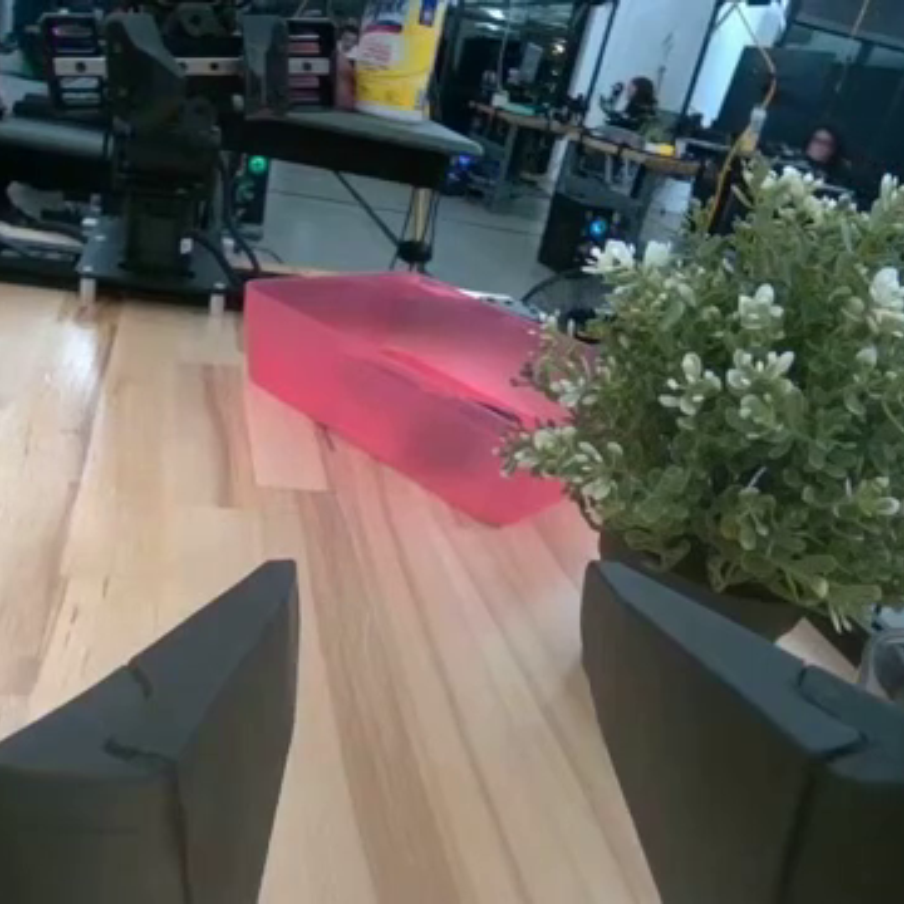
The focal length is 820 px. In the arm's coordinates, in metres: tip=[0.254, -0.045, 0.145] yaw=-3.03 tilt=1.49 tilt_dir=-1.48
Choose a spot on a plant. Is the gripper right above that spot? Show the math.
Plant: pixel (812, 440)
Spot straight below the gripper: below the image
Gap right in the image ≈ 0.119 m
Gap up in the image ≈ 0.120 m
Image right, in the arm's axes = (cos(yaw), sin(yaw)) = (cos(-3.03), sin(-3.03)) = (-0.994, -0.111)
Image up, in the arm's axes = (-sin(yaw), cos(yaw)) = (0.111, -0.994)
Move = gap right * image right + gap up * image up = 0.119 * (-0.994, -0.111) + 0.120 * (0.111, -0.994) = (-0.105, -0.132) m
Target = tip + move = (0.254, -0.045) + (-0.105, -0.132) = (0.149, -0.177) m
Length of the move = sqrt((-0.105)^2 + (-0.132)^2) = 0.169 m
Lined up (within 0.02 m)? 0.169 >= 0.02, so no
